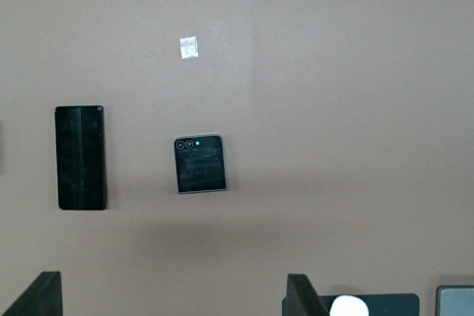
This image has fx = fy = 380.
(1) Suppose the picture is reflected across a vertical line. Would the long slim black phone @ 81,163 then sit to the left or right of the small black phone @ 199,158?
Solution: Right
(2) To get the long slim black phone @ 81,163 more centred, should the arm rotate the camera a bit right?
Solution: No
